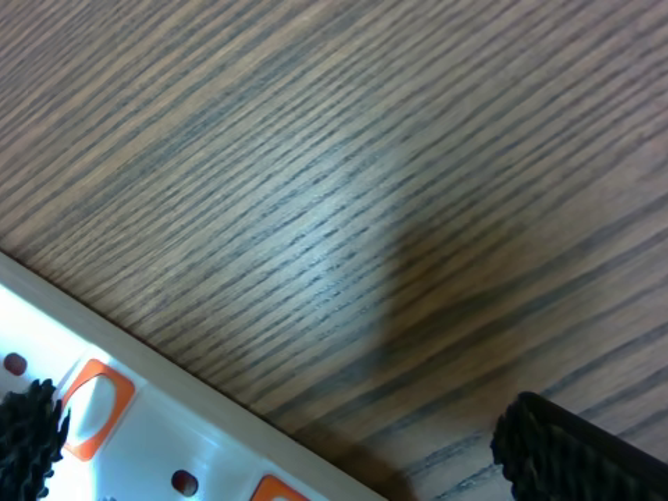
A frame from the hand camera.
Question: What's the distance to the surface at (120, 132) from the camera position in m?
Answer: 0.135 m

Question: What's the range from the camera to the surface at (178, 441) in m?
Answer: 0.109 m

Question: Compute the depth of the surface at (356, 237) in camera coordinates. (in m)
Answer: 0.127 m

